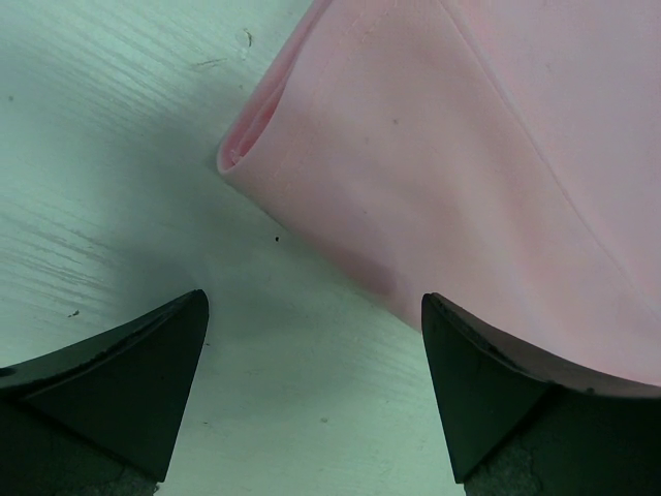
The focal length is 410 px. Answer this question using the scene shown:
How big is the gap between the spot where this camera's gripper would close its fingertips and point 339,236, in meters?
0.028

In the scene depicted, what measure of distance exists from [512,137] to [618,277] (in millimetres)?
108

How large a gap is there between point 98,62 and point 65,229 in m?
0.054

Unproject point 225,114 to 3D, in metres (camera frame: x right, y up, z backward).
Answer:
(-0.035, 0.047, -0.136)

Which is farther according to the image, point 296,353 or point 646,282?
point 646,282

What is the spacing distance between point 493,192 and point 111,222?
152 mm

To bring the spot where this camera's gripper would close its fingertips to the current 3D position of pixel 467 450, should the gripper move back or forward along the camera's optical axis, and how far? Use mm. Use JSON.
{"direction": "back", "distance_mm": 49}

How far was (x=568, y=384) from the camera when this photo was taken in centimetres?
6.6

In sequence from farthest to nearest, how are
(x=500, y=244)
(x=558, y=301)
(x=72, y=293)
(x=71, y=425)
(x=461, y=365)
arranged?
(x=558, y=301), (x=500, y=244), (x=72, y=293), (x=461, y=365), (x=71, y=425)

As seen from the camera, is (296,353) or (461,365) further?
(296,353)

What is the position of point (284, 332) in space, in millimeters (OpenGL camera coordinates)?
(-18, -32, -166)

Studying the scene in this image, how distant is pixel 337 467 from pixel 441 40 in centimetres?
19.2

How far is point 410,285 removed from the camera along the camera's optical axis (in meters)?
0.178

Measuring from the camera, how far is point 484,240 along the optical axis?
0.183m

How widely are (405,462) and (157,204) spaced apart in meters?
0.173

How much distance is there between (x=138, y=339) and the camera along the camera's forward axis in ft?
0.319

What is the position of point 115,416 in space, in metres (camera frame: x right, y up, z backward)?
(-0.046, -0.035, -0.087)

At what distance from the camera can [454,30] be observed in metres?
0.152

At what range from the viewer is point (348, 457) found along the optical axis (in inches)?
7.68

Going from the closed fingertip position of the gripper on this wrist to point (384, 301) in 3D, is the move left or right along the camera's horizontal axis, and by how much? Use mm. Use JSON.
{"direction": "right", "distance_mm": 29}

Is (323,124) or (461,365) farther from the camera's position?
(323,124)

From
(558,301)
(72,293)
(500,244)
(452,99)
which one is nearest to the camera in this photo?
(72,293)

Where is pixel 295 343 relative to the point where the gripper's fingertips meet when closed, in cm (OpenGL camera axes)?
(-0.9, -2.1, -2.0)

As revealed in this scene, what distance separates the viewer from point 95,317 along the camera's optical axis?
14.2 centimetres

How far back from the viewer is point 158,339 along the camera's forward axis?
10.7cm

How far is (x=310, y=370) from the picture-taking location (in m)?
0.175
